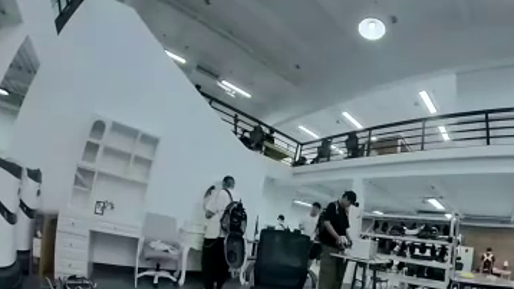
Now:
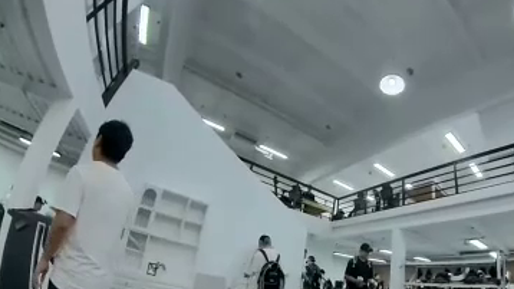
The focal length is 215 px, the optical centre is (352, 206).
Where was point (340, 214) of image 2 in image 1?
[303, 161]
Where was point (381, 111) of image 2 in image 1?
[356, 56]
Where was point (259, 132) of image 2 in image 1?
[222, 67]
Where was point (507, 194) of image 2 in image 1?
[471, 157]
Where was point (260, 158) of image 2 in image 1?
[221, 95]
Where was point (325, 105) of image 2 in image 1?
[297, 43]
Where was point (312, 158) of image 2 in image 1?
[277, 99]
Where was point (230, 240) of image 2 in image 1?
[182, 178]
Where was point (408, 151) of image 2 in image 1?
[379, 103]
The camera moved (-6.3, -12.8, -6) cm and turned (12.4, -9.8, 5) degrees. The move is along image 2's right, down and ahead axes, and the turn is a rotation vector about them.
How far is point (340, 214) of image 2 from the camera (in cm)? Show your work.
Match in image 1: (303, 161)
Lens distortion: small
With the camera's turn undone = (303, 161) rotated by (-12.4, 9.8, -5) degrees = (340, 211)
Disparity in y = 211 - 214 = -3 px, too small to triangulate
Depth: about 701.0 cm
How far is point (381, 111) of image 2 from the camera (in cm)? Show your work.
Match in image 1: (356, 56)
Lens distortion: too large to triangulate
Depth: about 634.3 cm
